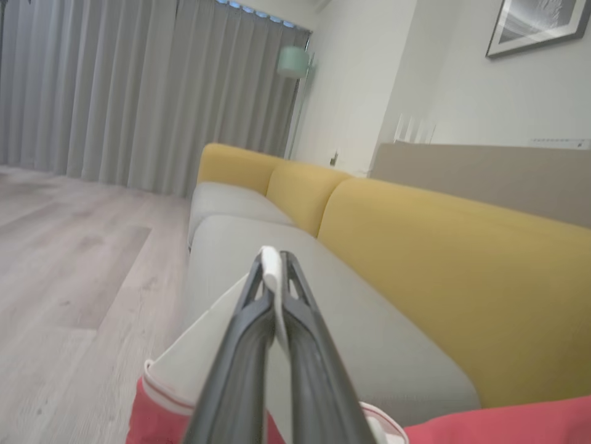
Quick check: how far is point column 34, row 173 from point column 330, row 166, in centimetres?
Approximately 289.9 centimetres
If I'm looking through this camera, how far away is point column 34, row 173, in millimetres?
Approximately 2783 millimetres
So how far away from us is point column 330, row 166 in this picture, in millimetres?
Approximately 2344 millimetres
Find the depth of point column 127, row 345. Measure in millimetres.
Approximately 891 millimetres
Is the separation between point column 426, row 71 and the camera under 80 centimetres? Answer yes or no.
No
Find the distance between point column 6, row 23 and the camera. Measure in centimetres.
Approximately 260.3 centimetres
